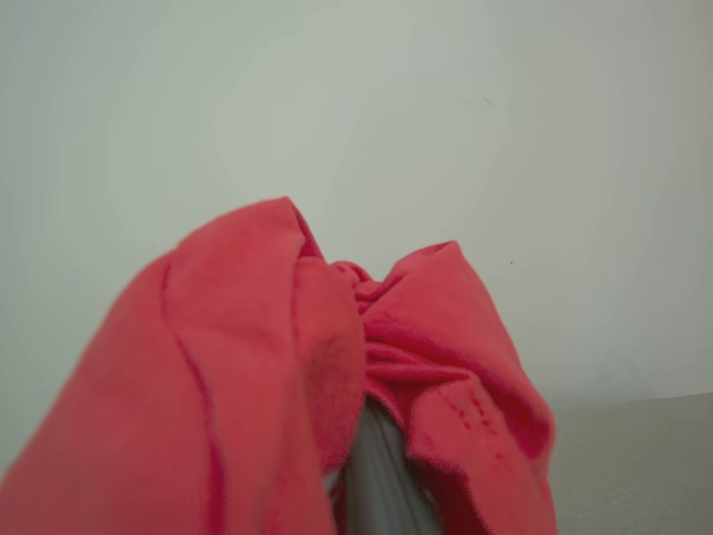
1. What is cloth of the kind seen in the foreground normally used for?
Such cloth is normally used for making garments or for covering things.
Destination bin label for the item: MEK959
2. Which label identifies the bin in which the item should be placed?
The item should be placed in the bin labelled MEK959.
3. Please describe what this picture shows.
The picture shows bunched red fabric with a grey object partly visible between its folds, set against a plain, pale background.
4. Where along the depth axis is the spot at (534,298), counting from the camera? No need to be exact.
0.81 metres
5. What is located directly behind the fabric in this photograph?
A plain, pale surface.
